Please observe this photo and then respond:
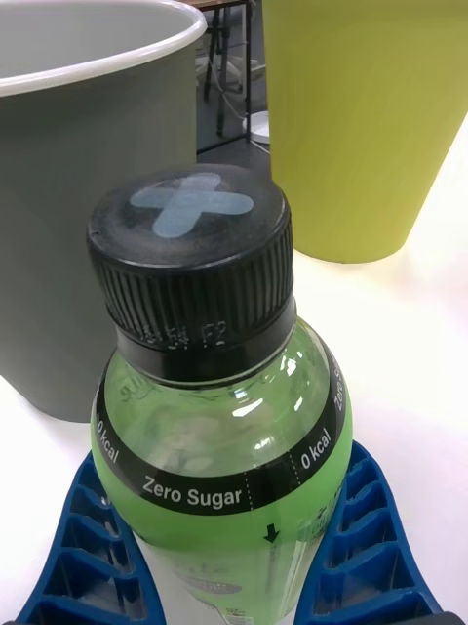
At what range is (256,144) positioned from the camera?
2.323m

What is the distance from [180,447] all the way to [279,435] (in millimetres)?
24

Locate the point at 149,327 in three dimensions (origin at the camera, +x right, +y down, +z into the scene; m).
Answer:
(-0.017, 0.003, 0.077)

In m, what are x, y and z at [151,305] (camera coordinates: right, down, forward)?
(-0.015, -0.002, 0.073)

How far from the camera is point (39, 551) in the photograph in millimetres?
229

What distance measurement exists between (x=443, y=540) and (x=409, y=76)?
0.304 metres

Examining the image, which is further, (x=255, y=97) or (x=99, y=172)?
(x=255, y=97)

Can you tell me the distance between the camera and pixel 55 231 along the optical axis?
6.39 inches

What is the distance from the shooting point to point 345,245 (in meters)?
0.392

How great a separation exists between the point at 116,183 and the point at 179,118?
4.4cm

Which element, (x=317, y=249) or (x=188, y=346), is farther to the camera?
(x=317, y=249)

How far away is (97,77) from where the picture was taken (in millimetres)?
129

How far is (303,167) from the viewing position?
0.349 metres

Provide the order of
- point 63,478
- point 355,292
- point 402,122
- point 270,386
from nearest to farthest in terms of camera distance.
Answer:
point 270,386 < point 63,478 < point 402,122 < point 355,292

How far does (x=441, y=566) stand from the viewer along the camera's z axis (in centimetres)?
21.8

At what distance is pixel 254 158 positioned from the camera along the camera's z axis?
2177 mm

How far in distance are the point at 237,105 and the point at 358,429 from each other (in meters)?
2.821

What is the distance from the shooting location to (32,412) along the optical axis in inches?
11.65

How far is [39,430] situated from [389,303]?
32.1 cm

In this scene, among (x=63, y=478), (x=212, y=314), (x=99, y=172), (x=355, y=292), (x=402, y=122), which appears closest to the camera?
(x=212, y=314)

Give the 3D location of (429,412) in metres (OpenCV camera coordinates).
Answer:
(0.148, 0.073, 0.285)

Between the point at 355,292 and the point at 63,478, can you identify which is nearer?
the point at 63,478

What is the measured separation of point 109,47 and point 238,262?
0.887 feet
